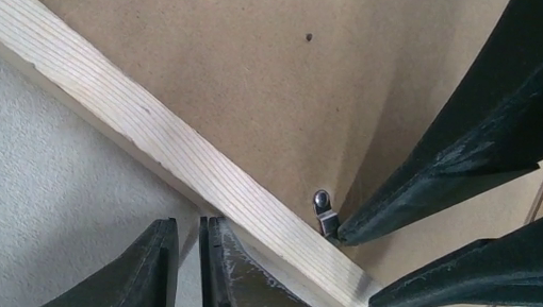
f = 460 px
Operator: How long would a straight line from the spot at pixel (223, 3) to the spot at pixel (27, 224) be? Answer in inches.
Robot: 3.6in
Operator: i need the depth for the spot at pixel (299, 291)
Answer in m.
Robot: 0.168m
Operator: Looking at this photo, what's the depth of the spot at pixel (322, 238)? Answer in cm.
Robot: 16.6cm
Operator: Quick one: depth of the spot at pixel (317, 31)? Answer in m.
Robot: 0.170m
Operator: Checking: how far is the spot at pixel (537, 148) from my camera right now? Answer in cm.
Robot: 15.5cm
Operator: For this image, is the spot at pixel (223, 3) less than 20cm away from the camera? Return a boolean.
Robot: true
